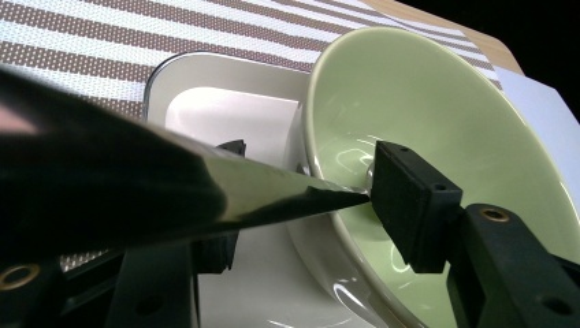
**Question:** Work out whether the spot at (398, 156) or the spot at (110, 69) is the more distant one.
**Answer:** The spot at (110, 69).

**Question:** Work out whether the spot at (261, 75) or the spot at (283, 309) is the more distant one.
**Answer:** The spot at (261, 75).

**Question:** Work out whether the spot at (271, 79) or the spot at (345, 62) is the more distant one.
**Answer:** The spot at (271, 79).

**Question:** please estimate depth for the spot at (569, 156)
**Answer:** ~11.5 in.

